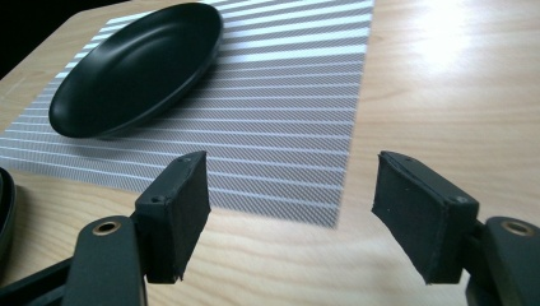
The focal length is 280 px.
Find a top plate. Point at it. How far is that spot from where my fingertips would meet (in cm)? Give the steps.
Where the fingertips would meet: pixel (291, 168), depth ≈ 11.2 cm
Top plate: pixel (135, 74), depth ≈ 32.8 cm
Forward = object depth - fingertip depth = 32.8 - 11.2 = 21.6 cm
Right of the fingertips ≈ -16.8 cm
Down from the fingertips ≈ -9.9 cm
Total distance = √(forward² + right² + down²) = √(21.6² + (-16.8)² + (-9.9)²) = 29.1 cm
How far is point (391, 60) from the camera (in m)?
0.215
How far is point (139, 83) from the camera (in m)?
0.314
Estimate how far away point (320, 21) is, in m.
0.276
